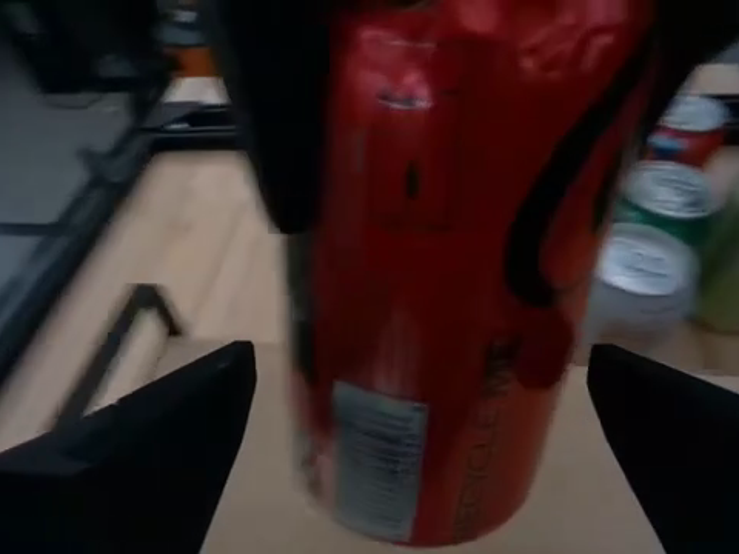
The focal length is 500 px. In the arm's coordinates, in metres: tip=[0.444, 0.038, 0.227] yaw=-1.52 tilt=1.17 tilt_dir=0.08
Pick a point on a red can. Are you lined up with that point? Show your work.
Red can: at (482, 123)
Going straight down, the gripper lands at: (428, 369)
Gap right in the picture ≈ 0.008 m
Gap up in the picture ≈ 0.000 m
Picture right, in the arm's axes = (cos(yaw), sin(yaw)) = (cos(-1.52), sin(-1.52)) = (0.051, -0.999)
Picture up, in the arm's axes = (-sin(yaw), cos(yaw)) = (0.999, 0.051)
Move = gap right × picture right + gap up × picture up = 0.008 × (0.051, -0.999) + 0.000 × (0.999, 0.051) = (0.000, -0.008) m
Goal = tip + move = (0.444, 0.038) + (0.000, -0.008) = (0.444, 0.030) m
Distance to move = √(0.000² + (-0.008)²) = 0.008 m
Lined up (within 0.02 m)? 0.008 < 0.02, so yes
